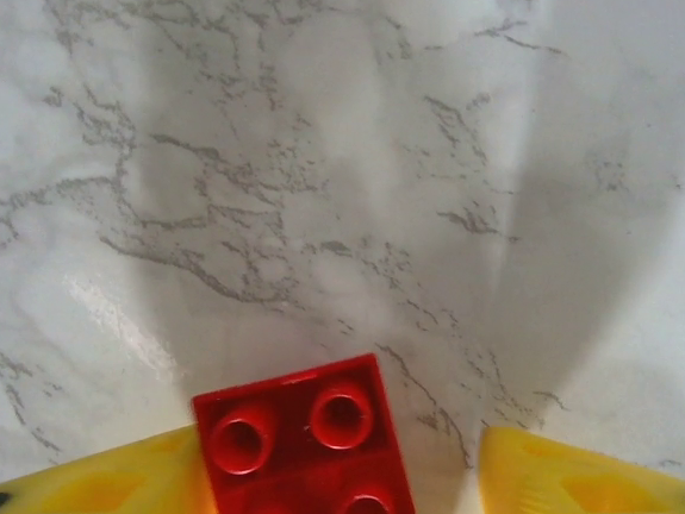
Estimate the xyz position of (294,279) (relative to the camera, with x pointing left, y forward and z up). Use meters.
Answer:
(0.010, 0.095, -0.005)

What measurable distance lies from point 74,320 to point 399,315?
0.066 m

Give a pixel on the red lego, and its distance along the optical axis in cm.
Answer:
(310, 457), 7.4 cm

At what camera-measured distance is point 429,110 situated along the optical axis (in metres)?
0.097

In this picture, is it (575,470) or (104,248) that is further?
(104,248)

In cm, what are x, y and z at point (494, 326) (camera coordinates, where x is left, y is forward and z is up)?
(-3.1, 9.4, -1.4)

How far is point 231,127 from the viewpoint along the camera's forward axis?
0.097 m

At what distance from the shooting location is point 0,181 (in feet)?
0.319

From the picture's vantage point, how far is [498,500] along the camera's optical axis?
0.075 meters

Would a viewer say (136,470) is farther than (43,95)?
No

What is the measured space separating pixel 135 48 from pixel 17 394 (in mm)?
75

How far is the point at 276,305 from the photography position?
95mm

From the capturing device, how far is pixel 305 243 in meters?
0.096

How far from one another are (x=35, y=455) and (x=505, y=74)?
4.88 inches

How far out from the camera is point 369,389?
3.10 inches

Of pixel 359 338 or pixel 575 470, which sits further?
pixel 359 338

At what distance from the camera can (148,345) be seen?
95mm
